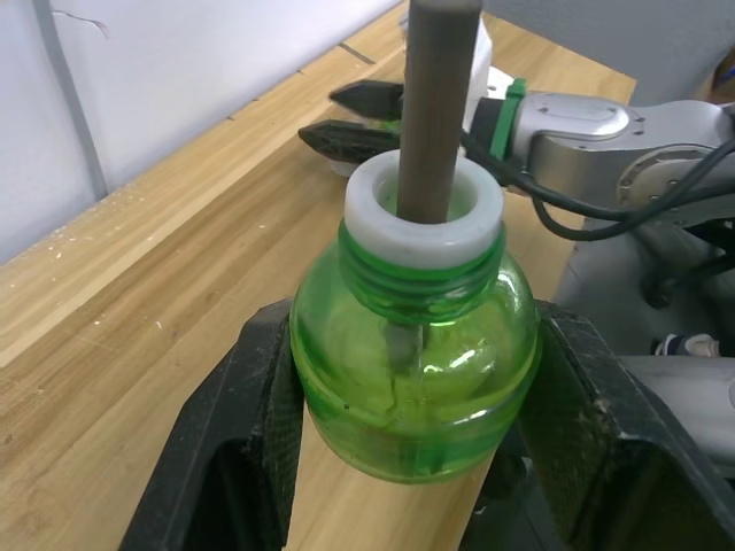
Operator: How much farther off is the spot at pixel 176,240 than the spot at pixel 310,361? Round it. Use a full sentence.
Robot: How much farther the spot at pixel 176,240 is than the spot at pixel 310,361 from the camera: 22 centimeters.
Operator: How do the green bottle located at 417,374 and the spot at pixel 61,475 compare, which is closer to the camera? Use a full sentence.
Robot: Of the green bottle located at 417,374 and the spot at pixel 61,475, nearest the camera position is the green bottle located at 417,374.
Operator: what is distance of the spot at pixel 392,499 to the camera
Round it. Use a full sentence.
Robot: The depth of the spot at pixel 392,499 is 22 centimeters.
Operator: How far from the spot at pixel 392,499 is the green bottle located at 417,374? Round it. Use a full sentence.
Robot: The distance from the green bottle located at 417,374 to the spot at pixel 392,499 is 19 centimeters.
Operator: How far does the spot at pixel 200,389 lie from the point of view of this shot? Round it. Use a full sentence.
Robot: The spot at pixel 200,389 appears at a camera distance of 7 centimeters.
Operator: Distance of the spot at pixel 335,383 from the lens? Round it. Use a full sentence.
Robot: The estimated depth of the spot at pixel 335,383 from the camera is 7 centimeters.
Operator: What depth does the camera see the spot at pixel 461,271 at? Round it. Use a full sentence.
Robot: Looking through the camera, the spot at pixel 461,271 is about 6 centimeters away.
